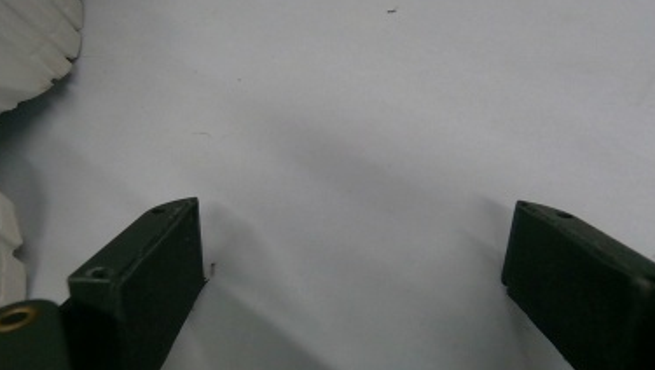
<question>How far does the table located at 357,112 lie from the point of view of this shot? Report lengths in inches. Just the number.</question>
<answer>5.3</answer>
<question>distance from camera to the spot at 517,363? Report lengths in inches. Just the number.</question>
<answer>3.4</answer>
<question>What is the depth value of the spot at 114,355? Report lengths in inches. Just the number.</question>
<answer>2.4</answer>
